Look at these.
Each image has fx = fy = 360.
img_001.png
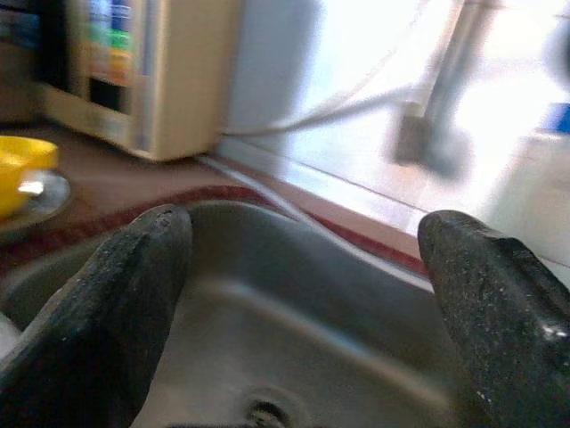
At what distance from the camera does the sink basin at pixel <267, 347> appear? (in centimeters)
About 45.2 centimetres
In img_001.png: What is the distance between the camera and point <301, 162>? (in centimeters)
About 52.5 centimetres
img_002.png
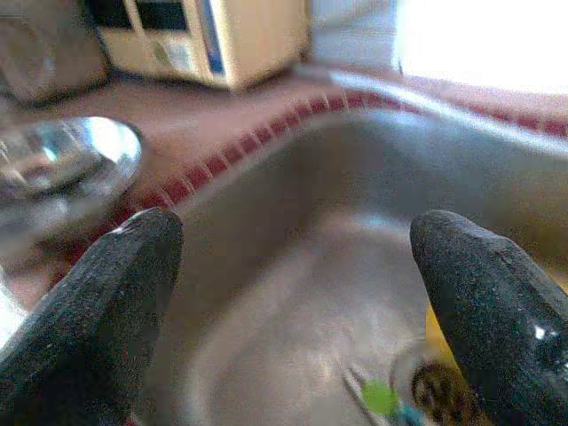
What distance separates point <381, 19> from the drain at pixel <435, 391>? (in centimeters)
About 36.4 centimetres
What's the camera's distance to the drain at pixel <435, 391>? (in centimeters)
About 28.8 centimetres
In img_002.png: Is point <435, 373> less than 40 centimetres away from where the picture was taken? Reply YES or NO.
YES
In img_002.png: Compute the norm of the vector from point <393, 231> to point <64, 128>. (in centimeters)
About 32.3 centimetres
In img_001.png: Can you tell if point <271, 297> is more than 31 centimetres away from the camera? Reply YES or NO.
YES
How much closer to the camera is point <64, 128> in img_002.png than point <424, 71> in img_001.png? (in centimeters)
14.5 centimetres
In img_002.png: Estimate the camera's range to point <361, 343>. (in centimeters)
About 32.4 centimetres
